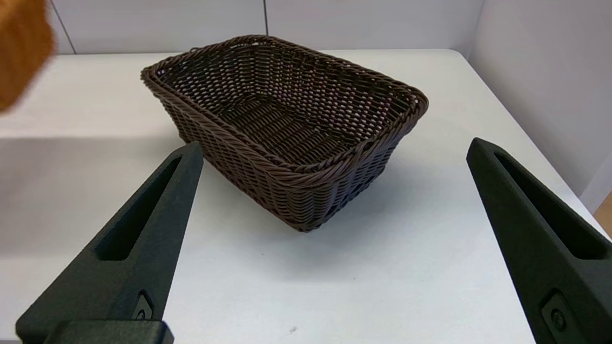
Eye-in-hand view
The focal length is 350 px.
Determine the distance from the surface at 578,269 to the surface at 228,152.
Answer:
The vector from the surface at 578,269 to the surface at 228,152 has a length of 34.6cm.
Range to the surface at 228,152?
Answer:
Seen from the camera, the surface at 228,152 lies at a depth of 38.7cm.
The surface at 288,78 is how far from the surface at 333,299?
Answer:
Straight-line distance, the surface at 333,299 to the surface at 288,78: 34.8cm.
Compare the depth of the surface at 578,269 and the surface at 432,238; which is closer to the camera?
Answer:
Weighing the surface at 578,269 against the surface at 432,238 for camera distance, the nearer is the surface at 578,269.
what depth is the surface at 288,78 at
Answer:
The depth of the surface at 288,78 is 55.2cm.
